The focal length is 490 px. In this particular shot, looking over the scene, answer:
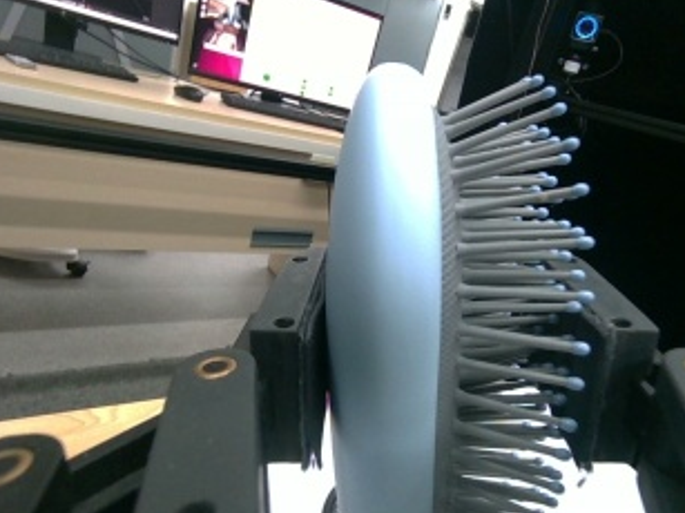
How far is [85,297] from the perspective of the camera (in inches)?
66.47

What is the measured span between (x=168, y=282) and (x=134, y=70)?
0.77 metres

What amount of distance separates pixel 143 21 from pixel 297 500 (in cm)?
152.7

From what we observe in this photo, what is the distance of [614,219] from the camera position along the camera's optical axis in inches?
49.44

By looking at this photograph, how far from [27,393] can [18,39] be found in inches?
38.26

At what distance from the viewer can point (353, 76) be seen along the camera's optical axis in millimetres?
1767

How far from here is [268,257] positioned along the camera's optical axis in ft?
7.50

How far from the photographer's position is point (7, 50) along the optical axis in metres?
1.24

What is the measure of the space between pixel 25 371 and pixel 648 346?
1.55 m

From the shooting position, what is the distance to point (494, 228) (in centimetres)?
8.5

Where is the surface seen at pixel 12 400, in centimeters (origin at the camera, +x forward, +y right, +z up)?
(123.0, -79.5, -34.9)

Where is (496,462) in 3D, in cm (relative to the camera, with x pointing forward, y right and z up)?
(7.8, 2.5, -3.4)

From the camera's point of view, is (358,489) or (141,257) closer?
(358,489)

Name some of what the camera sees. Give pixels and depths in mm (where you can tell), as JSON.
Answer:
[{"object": "wooden desk", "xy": [74, 190], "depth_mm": 1260}, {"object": "bristles", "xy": [516, 213]}]

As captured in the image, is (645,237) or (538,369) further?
(645,237)

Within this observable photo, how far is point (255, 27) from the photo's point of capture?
1583 mm

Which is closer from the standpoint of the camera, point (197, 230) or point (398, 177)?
point (398, 177)

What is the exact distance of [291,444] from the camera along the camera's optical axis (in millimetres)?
79
